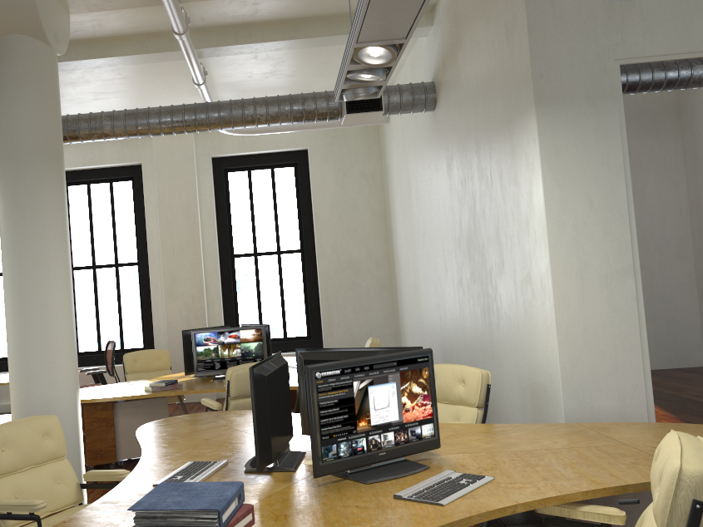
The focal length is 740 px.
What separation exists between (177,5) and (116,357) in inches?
290

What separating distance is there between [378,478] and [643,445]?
4.64 ft

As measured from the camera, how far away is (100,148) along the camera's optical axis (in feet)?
38.4

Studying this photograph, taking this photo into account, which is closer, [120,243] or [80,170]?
[80,170]

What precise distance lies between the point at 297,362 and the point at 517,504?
1698 mm

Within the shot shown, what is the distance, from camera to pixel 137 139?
11.8 m

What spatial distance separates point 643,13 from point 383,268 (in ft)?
23.3

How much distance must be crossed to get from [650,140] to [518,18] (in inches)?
313

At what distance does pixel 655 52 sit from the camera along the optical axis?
210 inches

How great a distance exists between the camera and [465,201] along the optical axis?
723cm

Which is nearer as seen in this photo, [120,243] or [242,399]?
[242,399]

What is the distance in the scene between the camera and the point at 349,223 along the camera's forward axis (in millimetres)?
12068

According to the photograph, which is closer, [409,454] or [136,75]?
[409,454]

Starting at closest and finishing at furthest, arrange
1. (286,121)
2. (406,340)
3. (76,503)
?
(76,503) < (286,121) < (406,340)

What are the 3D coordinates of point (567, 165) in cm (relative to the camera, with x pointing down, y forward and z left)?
(-65, 526, -142)

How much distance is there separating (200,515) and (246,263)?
17.2m

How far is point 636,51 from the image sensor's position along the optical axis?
533 centimetres

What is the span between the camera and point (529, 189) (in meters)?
5.48

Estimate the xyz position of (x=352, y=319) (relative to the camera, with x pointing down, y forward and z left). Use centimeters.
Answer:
(90, 1201, 0)

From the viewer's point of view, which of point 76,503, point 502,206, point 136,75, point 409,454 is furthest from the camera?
point 136,75

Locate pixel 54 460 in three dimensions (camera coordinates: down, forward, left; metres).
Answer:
(1.15, 4.08, 1.72)

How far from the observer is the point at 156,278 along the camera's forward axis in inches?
462

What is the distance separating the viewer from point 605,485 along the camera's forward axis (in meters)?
3.25
